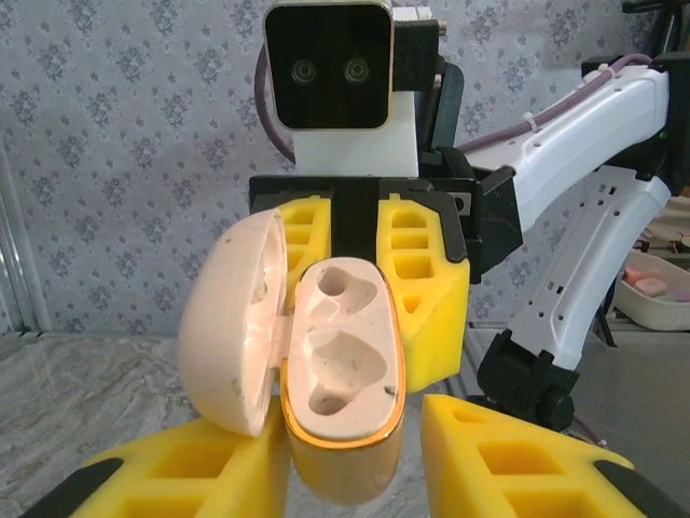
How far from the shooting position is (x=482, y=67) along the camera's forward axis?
0.60 meters

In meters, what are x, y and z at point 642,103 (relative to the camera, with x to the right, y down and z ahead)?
(0.221, -0.115, 0.308)

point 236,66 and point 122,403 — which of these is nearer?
point 122,403

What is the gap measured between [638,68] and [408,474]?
43.3 centimetres

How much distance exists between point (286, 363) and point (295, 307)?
0.052 feet

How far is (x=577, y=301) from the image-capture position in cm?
38.0

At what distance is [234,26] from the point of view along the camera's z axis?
1.874 feet

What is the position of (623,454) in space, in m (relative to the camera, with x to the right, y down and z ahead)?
(0.334, 0.232, 0.498)

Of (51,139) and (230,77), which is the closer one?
(230,77)

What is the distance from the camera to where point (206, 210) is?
2.224 ft

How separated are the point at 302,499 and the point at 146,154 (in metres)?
0.53

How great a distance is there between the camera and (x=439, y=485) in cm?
7.4

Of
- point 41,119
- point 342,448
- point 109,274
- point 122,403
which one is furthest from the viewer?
point 109,274

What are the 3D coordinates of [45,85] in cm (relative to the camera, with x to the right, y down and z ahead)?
(-44.0, -25.6, 62.0)

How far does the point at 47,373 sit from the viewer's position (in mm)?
598

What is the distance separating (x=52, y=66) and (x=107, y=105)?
89 millimetres

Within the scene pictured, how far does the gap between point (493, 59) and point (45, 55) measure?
0.64 metres

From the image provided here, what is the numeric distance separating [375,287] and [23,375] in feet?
2.29

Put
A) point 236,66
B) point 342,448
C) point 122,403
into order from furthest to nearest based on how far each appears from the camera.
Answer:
point 236,66, point 122,403, point 342,448

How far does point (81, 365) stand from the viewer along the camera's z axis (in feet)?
2.03

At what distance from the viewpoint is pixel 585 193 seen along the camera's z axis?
38.5 cm

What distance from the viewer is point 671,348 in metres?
0.71

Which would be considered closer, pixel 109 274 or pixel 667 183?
pixel 667 183
